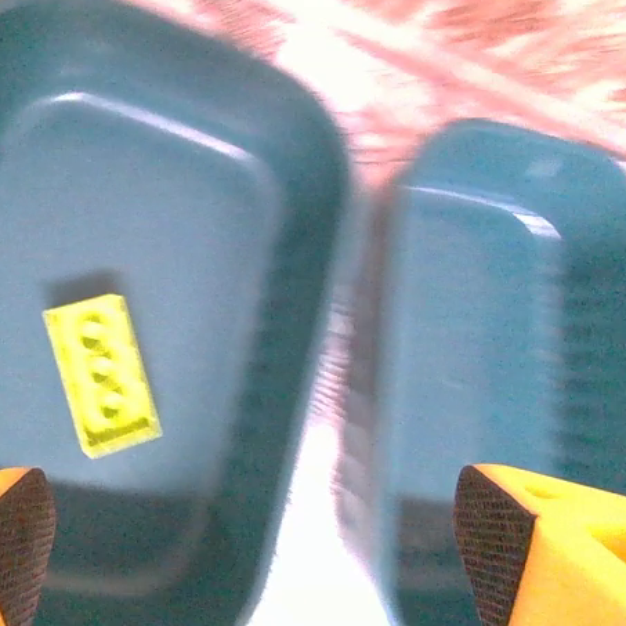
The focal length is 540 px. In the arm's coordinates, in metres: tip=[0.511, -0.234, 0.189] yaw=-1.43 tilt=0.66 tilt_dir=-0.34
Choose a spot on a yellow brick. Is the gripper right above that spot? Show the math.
Yellow brick: at (102, 382)
Spot straight below the gripper: (135, 414)
Offset right in the picture ≈ -0.014 m
Offset up in the picture ≈ 0.015 m
Picture right, in the arm's axes = (cos(yaw), sin(yaw)) = (cos(-1.43), sin(-1.43)) = (0.140, -0.990)
Picture up, in the arm's axes = (-sin(yaw), cos(yaw)) = (0.990, 0.140)
Move = offset right × picture right + offset up × picture up = -0.014 × (0.140, -0.990) + 0.015 × (0.990, 0.140) = (0.013, 0.016) m
New position = tip + move = (0.511, -0.234) + (0.013, 0.016) = (0.524, -0.218) m
Distance to move = √(0.013² + 0.016²) = 0.021 m
Lined up (within 0.02 m)? 0.021 ≥ 0.02, so no
